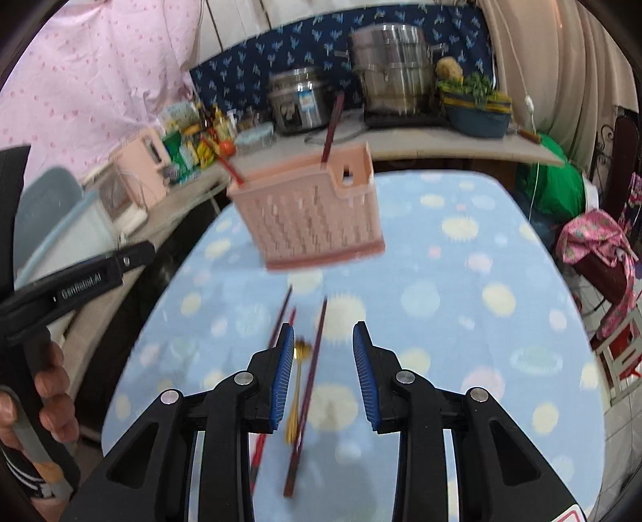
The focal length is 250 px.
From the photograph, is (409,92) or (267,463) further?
(409,92)

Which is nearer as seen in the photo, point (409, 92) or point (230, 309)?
point (230, 309)

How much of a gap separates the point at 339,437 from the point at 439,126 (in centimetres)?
87.1

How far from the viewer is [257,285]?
37.3cm

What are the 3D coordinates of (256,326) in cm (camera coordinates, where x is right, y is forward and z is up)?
(-8.9, 31.7, -7.5)

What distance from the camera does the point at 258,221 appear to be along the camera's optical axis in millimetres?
323

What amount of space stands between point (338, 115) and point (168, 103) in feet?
3.723

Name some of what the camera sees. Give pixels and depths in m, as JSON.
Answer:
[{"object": "pink slotted plastic utensil holder", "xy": [312, 216], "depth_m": 0.310}, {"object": "gold spoon", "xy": [298, 373], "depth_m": 0.256}, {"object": "table", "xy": [462, 321], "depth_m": 0.245}]

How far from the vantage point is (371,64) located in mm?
559

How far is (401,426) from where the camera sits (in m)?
0.062

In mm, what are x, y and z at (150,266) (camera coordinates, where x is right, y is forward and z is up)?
(-495, 590, 9)

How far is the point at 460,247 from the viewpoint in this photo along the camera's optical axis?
1.053 ft

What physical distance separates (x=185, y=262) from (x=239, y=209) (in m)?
0.261

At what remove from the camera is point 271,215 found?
1.022 ft

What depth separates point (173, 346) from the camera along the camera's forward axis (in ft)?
1.056

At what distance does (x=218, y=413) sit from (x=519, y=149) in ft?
2.730

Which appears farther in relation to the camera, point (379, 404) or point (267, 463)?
point (267, 463)

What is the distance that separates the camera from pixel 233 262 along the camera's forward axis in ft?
1.420
